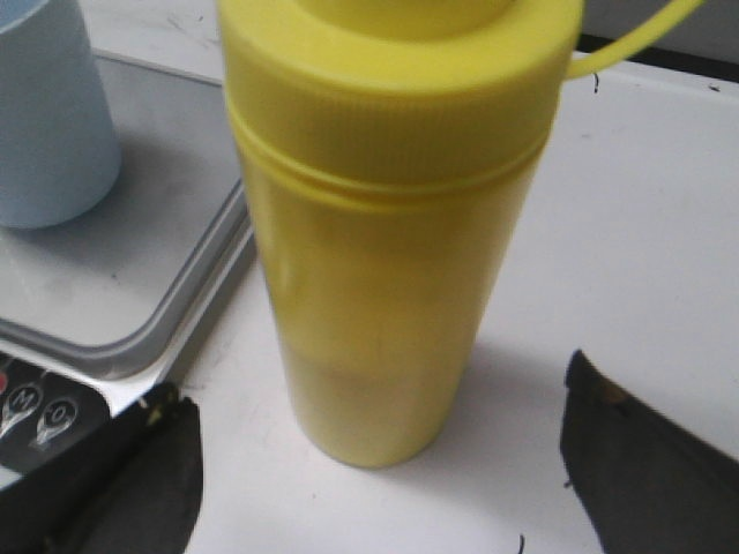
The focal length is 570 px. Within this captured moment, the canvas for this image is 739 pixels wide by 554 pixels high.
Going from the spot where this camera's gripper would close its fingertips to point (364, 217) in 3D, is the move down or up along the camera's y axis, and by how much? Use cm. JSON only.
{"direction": "up", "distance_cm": 4.0}

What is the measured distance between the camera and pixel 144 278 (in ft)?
0.703

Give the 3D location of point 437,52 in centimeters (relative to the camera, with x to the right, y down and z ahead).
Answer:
(1.1, -3.2, 8.5)

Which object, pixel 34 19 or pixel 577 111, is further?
pixel 577 111

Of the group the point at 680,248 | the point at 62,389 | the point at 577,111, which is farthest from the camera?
the point at 577,111

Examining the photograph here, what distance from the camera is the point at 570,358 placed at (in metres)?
0.241

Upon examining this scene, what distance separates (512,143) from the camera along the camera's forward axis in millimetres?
98

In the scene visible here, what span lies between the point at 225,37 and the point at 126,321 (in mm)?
138

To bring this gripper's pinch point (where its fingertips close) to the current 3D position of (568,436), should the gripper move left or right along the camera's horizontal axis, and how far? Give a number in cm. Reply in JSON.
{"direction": "right", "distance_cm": 3.7}

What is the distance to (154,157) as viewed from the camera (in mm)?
251

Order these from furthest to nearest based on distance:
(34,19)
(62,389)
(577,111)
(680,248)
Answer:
(577,111) > (680,248) > (62,389) > (34,19)

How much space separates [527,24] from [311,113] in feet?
0.119

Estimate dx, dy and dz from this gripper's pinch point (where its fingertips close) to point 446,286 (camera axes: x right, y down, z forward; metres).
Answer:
(0.015, -0.027, 0.008)

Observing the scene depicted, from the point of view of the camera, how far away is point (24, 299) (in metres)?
0.208

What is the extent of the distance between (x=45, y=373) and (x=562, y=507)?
0.192 m

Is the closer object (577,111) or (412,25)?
(412,25)

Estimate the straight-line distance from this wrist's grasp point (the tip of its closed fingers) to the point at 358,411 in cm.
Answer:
6.1

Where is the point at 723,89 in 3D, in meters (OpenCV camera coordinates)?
(0.220, -0.107, 0.353)

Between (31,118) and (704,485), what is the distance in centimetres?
19.5

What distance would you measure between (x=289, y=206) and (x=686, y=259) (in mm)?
238

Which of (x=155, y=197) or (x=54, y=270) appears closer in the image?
(x=54, y=270)

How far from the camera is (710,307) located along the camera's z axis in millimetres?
259

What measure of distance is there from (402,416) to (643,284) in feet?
0.494

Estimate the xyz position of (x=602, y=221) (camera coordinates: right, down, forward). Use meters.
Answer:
(0.119, -0.021, 0.288)

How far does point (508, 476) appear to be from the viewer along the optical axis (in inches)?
8.33

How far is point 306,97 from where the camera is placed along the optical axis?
0.283ft

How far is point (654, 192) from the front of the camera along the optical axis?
301mm
